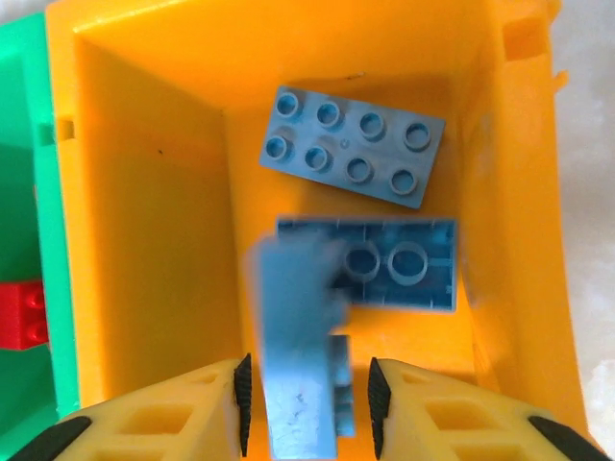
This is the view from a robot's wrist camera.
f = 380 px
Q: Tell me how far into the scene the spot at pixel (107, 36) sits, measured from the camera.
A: approx. 10.2 cm
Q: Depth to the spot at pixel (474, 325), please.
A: approx. 13.8 cm
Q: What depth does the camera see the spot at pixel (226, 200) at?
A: approx. 16.7 cm
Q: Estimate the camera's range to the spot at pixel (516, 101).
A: approx. 7.0 cm
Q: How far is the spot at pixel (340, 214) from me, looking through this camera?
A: approx. 15.8 cm
